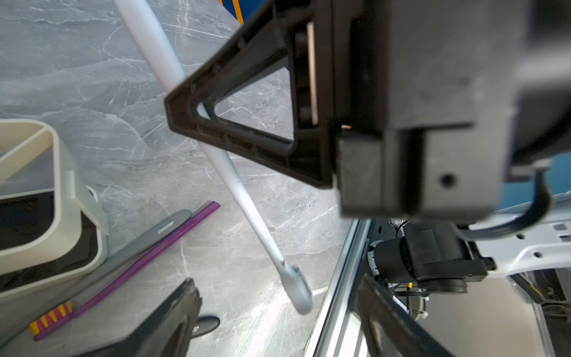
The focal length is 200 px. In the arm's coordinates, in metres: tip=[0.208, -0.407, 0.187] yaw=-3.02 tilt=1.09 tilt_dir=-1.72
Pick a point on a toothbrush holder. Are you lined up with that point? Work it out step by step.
Toothbrush holder: at (63, 185)
Where the gripper would land if lowered straight down: (209, 300)
Gap right in the image ~ -0.119 m
Gap up in the image ~ 0.053 m
Image right, in the arm's axes = (cos(yaw), sin(yaw)) = (cos(-3.02), sin(-3.02)) = (-0.993, -0.121)
Image up, in the arm's axes = (-sin(yaw), cos(yaw)) = (0.121, -0.993)
Move = gap right * image right + gap up * image up = -0.119 * (-0.993, -0.121) + 0.053 * (0.121, -0.993) = (0.125, -0.038) m
Goal = tip + move = (0.208, -0.407) + (0.125, -0.038) = (0.333, -0.445) m
Distance to move = sqrt(0.125**2 + (-0.038)**2) = 0.131 m
Lined up (within 0.02 m)? 0.131 >= 0.02, so no
